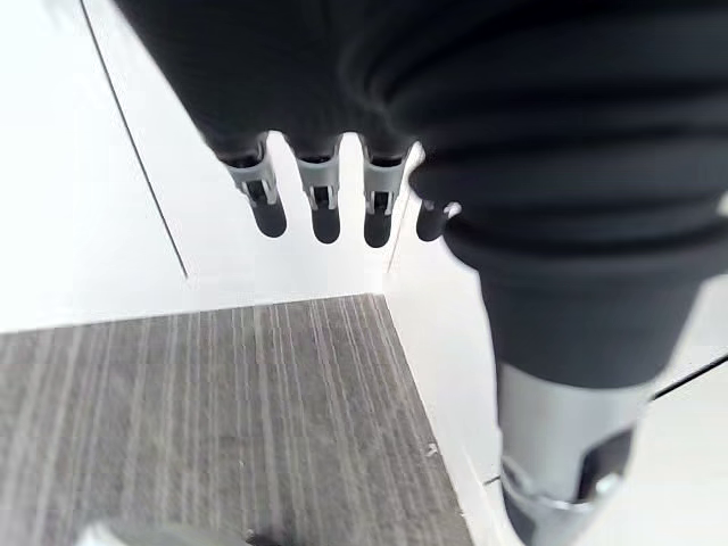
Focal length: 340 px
The spot at <76, 184> is at a depth of 19.8 inches.
From the lens, the spot at <552, 510> is about 3.8 inches away.
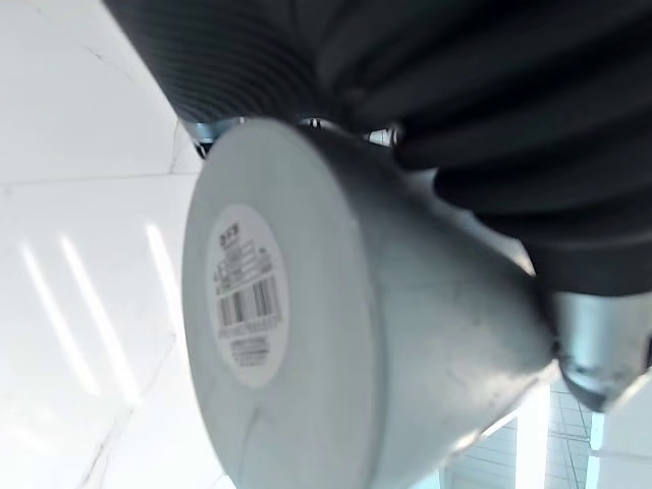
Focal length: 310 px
The spot at <281, 144> is at a depth of 2.5 inches.
From the lens, the spot at <267, 287> is about 2.7 inches away.
